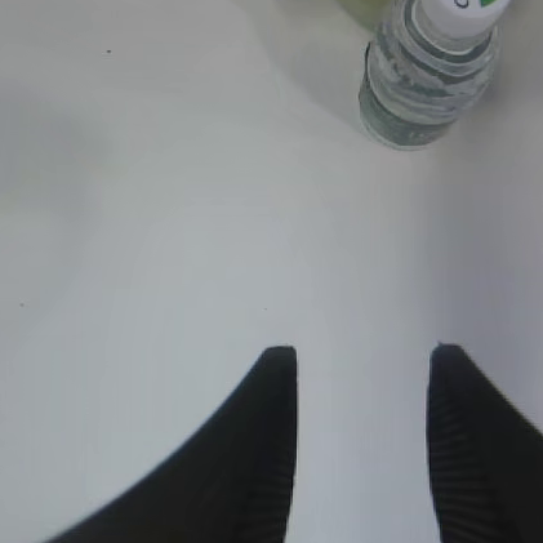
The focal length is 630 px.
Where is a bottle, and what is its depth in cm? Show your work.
Position in the image: (434, 47)
Edge pixels: (384, 15), (494, 70)
Size in the image = √((494 - 384)² + (70 - 15)²) = 123 px
Actual size ≈ 5.4 cm
Distance from the camera = focal length × actual size / size in the image = 630 × 5.4 / 123 = 27.7 cm
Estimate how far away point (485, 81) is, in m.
0.29
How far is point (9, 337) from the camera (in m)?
0.38
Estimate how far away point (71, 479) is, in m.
0.38
